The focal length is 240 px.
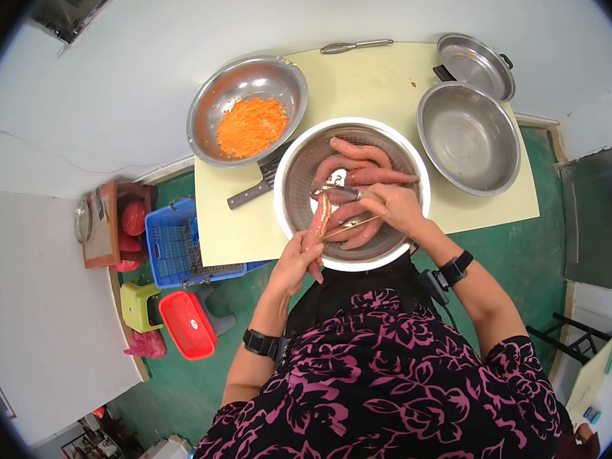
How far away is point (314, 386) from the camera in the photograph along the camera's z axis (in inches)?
7.17

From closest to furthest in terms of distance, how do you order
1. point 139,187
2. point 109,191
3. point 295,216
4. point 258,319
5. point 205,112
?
point 258,319, point 295,216, point 205,112, point 109,191, point 139,187

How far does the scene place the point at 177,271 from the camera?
119.8 centimetres

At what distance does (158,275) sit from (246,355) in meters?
1.01

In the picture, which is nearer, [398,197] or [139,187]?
[398,197]

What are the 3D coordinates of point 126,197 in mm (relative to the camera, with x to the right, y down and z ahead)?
(-1165, -205, 1185)

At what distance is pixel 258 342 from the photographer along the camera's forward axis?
33.3 cm

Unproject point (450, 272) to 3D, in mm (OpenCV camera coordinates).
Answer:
(233, 69, 326)

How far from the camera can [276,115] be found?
56.1 centimetres

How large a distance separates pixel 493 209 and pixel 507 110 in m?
0.34

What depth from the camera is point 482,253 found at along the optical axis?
1.06m

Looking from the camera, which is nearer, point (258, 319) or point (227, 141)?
point (258, 319)

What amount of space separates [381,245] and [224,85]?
1.917 ft

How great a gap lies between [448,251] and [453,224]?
9.70 inches

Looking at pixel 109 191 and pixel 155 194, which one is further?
pixel 155 194

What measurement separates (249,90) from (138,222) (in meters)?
1.26

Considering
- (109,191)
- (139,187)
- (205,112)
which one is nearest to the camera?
(205,112)

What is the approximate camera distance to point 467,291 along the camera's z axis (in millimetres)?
293

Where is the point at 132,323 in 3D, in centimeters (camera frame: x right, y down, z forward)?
(-124.8, 65.9, 123.6)

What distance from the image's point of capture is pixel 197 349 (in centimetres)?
106.3

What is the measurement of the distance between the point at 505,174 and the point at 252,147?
25.61 inches

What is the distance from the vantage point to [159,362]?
1.43 metres

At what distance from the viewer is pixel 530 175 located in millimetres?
435
